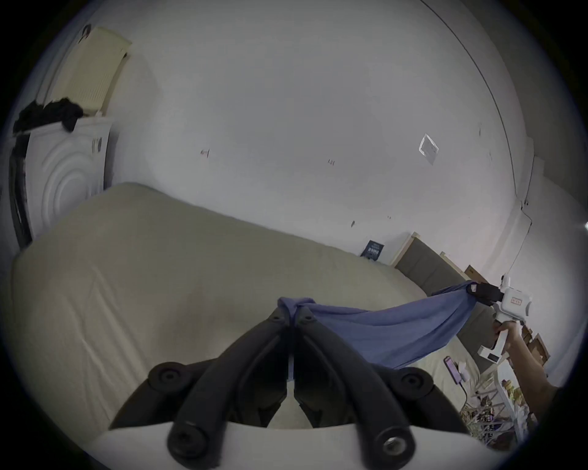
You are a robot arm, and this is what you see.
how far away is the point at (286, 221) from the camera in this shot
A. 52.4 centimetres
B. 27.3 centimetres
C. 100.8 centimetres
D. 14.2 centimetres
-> C
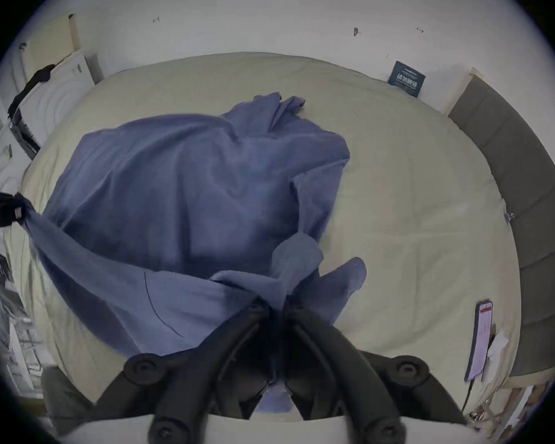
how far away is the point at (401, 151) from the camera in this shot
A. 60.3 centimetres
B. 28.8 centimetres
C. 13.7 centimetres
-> B
